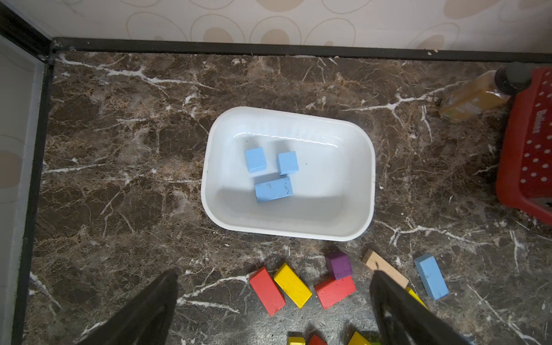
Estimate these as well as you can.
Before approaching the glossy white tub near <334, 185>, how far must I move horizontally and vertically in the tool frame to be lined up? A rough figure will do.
11 centimeters right, 9 centimeters down
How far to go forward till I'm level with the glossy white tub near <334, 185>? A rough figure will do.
About 23 centimeters
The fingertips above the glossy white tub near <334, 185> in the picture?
No
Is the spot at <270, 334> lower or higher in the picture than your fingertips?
Lower
